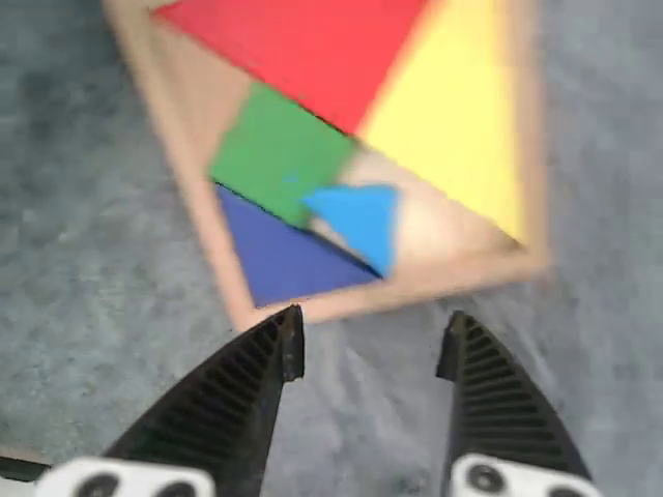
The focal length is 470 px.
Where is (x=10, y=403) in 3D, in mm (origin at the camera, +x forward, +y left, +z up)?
(199, 141, -66)

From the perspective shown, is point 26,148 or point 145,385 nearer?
point 26,148

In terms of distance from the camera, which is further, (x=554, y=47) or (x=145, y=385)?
(x=145, y=385)

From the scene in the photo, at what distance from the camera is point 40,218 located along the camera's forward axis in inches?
6.71

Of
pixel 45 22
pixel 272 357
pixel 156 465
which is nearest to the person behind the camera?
pixel 156 465

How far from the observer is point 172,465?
0.253 ft

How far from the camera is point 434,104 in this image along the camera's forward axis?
155mm

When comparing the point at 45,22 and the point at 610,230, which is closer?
the point at 45,22

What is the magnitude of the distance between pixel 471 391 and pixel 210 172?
4.34 inches

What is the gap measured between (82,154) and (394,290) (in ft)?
0.404

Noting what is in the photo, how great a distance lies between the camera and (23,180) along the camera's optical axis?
16.5 centimetres

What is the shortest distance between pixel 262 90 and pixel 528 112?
0.293 feet

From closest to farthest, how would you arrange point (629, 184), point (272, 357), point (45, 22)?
point (272, 357) < point (45, 22) < point (629, 184)

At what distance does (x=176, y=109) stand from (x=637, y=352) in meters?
0.209

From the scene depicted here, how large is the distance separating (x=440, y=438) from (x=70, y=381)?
16.3cm

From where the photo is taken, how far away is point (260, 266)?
0.178 metres

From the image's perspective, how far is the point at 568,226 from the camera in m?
0.180

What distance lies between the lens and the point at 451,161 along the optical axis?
0.164 m

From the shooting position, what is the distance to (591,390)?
8.22 inches

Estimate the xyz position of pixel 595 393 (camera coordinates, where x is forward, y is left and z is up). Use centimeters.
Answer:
(21.0, -11.4, -6.5)

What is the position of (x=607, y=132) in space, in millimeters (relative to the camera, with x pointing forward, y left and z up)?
(168, -95, 42)

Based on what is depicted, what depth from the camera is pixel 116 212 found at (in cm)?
17.1

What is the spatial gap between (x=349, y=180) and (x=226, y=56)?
0.057 meters
